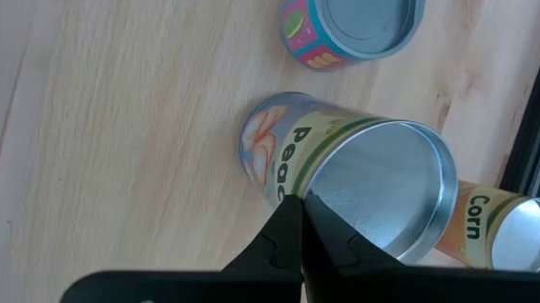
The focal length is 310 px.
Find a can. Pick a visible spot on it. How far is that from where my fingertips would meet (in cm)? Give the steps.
Where the fingertips would meet: pixel (295, 210), depth ≈ 10.9 cm
Can: pixel (363, 159), depth ≈ 12.3 cm
Forward = object depth - fingertip depth = 12.3 - 10.9 = 1.4 cm
Right of the fingertips ≈ 2.8 cm
Down from the fingertips ≈ -1.8 cm
Distance = sqrt(forward^2 + right^2 + down^2) = sqrt(1.4^2 + 2.8^2 + (-1.8)^2) = 3.6 cm
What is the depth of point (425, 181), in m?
0.131
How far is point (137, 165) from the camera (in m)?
0.228
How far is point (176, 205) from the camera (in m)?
0.237
